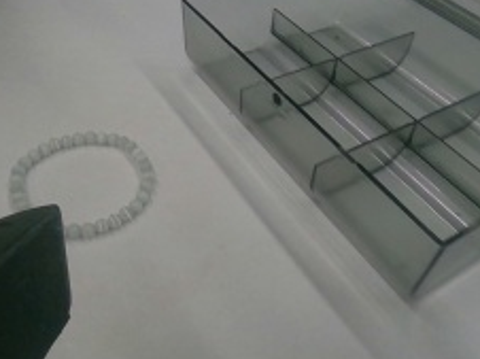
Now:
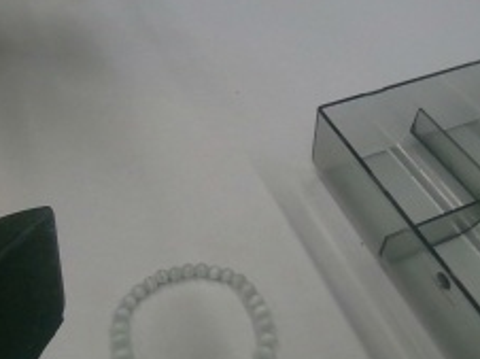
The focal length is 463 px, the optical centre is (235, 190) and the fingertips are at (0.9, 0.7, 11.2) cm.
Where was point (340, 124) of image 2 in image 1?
[205, 13]
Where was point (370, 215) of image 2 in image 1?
[230, 79]
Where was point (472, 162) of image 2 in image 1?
[318, 44]
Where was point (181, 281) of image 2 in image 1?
[72, 148]
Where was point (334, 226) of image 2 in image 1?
[208, 103]
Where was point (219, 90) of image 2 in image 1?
[106, 14]
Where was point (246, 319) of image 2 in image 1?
[130, 169]
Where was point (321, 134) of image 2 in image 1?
[189, 21]
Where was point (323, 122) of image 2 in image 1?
[189, 10]
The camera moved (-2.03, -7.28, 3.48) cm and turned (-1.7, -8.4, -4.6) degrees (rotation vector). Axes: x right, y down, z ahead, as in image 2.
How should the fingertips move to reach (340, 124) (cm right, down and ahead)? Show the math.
Same point in image 1: (205, 13)
Lens distortion: small
Without the rotation = (205, 13) rotated by (1.7, 8.4, 4.6) degrees = (288, -3)
Disparity in y = -3 - 124 = -127 px
Pixels from centre = -3 - 190 = -193 px
Depth = (focal length · move down - pixels from centre · move ahead) / disparity = (463 · (-7.28) - (-193) · 3.48) / (-127) = (-3370.64 - (-671.64)) / (-127) = -2699 / (-127) = 21.3 cm
Right of the camera = (x - centre x) · depth / focal length = (340 - 235) · 21.3 / 463 = 4.8 cm
Down from the camera = (y - centre y) · depth / focal length = (124 - 190) · 21.3 / 463 = -3.0 cm
Offset = (right, down, depth) - fingertips = (4.8, -3.0, 21.3) - (0.9, 0.7, 11.2) = (3.9, -3.7, 10.1) cm
Would the fingertips close on that exact spot? no
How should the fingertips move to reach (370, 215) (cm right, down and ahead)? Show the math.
Same point in image 1: (230, 79)
Lens distortion: small
Without the rotation = (230, 79) rotated by (1.7, 8.4, 4.6) degrees = (308, 66)
Disparity in y = 66 - 215 = -149 px
Pixels from centre = 66 - 190 = -124 px
Depth = (focal length · move down - pixels from centre · move ahead) / disparity = (463 · (-7.28) - (-124) · 3.48) / (-149) = (-3370.64 - (-431.52)) / (-149) = -2939.12 / (-149) = 19.7 cm
Right of the camera = (x - centre x) · depth / focal length = (370 - 235) · 19.7 / 463 = 5.7 cm
Down from the camera = (y - centre y) · depth / focal length = (215 - 190) · 19.7 / 463 = 1.1 cm
Offset = (right, down, depth) - fingertips = (5.7, 1.1, 19.7) - (0.9, 0.7, 11.2) = (4.8, 0.4, 8.5) cm
Would the fingertips close on that exact spot? no
